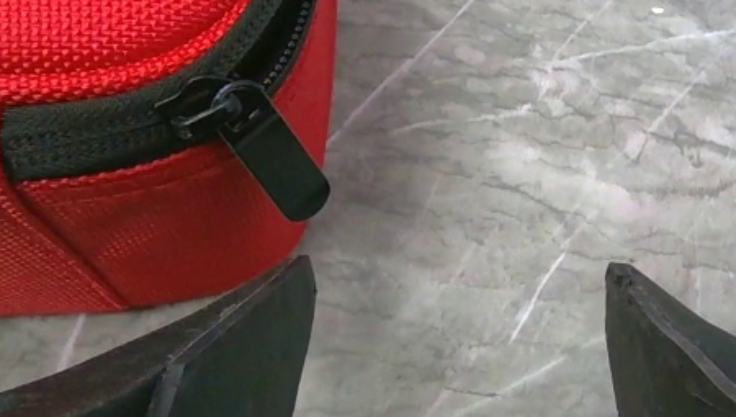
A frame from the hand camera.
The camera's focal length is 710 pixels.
**Point column 658, row 381 to point column 548, row 130, how far?
(a) 22.9 cm (b) 13.4 cm (c) 7.8 cm (d) 39.2 cm**
b

**What distance is point column 658, row 254 from the camera at?
(a) 72.4 cm (b) 136.1 cm (c) 20.5 cm (d) 38.5 cm**
c

**I want to know how far point column 166, row 318 is from the camera.
(a) 35.2 cm (b) 19.5 cm (c) 63.6 cm**
b

**I'd like to know the distance between point column 166, row 318 and point column 659, row 146.
(a) 23.8 cm (b) 36.3 cm (c) 10.2 cm (d) 15.5 cm**
d

